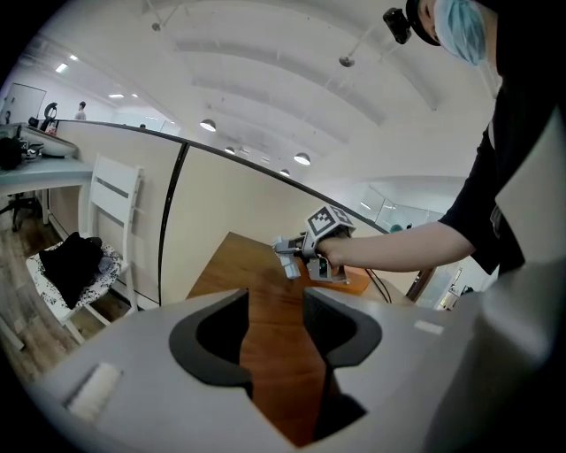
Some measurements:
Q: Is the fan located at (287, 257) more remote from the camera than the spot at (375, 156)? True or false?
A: False
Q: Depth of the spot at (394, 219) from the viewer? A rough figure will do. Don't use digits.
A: Three hundred sixty-three centimetres
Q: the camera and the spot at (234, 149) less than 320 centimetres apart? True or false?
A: False
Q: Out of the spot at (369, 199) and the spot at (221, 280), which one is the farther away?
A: The spot at (369, 199)
